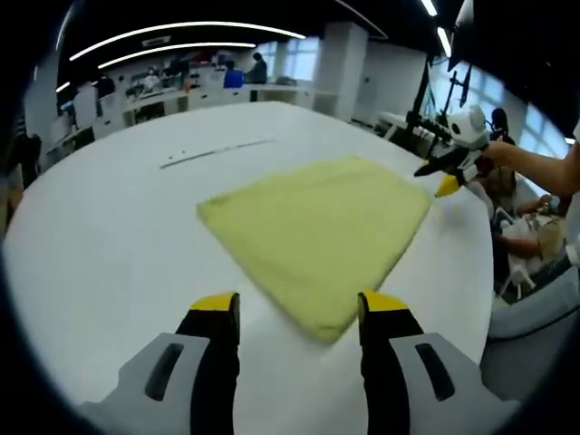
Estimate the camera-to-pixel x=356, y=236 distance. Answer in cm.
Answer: around 22.7 centimeters
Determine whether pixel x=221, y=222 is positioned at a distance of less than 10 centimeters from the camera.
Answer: no
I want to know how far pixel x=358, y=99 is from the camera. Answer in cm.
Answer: around 412.6 centimeters
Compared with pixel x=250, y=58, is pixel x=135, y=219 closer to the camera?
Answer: yes
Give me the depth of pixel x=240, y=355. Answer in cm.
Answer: around 11.2 centimeters
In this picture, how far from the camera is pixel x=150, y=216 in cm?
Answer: around 20.4 centimeters
